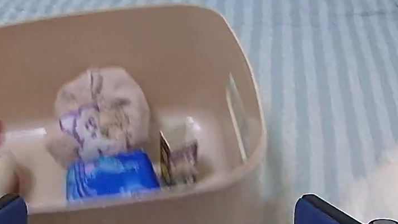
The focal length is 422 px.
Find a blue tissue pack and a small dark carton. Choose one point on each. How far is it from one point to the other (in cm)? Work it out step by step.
Blue tissue pack: at (109, 182), depth ≈ 30.0 cm
Small dark carton: at (181, 153), depth ≈ 31.0 cm
Difference in the image plane ≈ 5.6 cm
Depth difference = 31.0 - 30.0 = 1.0 cm
Total distance = √(difference in the image plane² + depth difference²) = √(5.6² + 1.0²) = 5.7 cm
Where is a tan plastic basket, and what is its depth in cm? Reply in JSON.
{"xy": [225, 185], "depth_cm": 19.3}
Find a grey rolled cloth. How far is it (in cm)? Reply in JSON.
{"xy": [105, 109], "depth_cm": 33.4}
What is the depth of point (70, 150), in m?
0.32
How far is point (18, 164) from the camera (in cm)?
36.7
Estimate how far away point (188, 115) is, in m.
0.38
